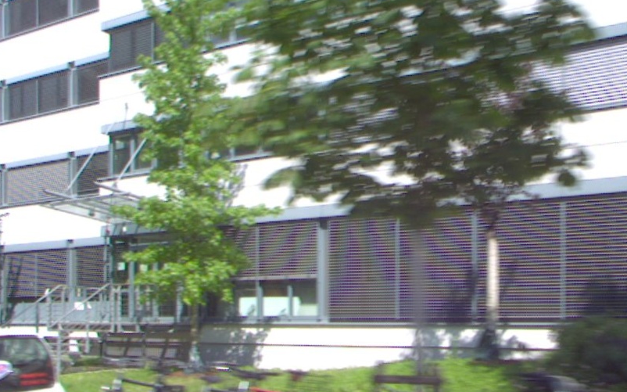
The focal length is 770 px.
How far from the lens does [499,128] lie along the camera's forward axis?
6890 millimetres

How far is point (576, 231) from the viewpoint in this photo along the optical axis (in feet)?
52.0

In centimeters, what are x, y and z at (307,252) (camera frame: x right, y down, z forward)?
(-12, 142, 2001)

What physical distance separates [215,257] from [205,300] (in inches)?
44.9

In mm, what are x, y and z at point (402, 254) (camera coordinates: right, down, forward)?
(2174, 1364, 18509)

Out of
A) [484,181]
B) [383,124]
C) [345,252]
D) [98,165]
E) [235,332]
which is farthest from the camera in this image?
[98,165]

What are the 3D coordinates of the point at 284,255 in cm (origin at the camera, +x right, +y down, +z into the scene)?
(-76, 154, 2078)

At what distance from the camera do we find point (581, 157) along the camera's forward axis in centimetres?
1589

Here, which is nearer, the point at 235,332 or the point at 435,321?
the point at 435,321

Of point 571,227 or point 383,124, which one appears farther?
point 571,227

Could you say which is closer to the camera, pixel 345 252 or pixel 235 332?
pixel 345 252

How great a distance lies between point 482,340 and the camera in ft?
54.8

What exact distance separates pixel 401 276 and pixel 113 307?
770 cm

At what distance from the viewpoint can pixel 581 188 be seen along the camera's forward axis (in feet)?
51.6

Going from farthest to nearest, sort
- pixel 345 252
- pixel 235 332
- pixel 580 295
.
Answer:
pixel 235 332
pixel 345 252
pixel 580 295

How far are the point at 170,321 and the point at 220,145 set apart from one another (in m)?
16.3

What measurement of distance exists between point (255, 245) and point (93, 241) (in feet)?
28.4

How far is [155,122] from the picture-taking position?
7419mm

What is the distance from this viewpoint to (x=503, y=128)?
6763 millimetres

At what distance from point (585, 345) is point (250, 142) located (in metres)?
6.35

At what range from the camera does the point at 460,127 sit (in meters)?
6.59

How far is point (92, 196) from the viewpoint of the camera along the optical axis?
82.1 ft

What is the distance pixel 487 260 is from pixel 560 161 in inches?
107
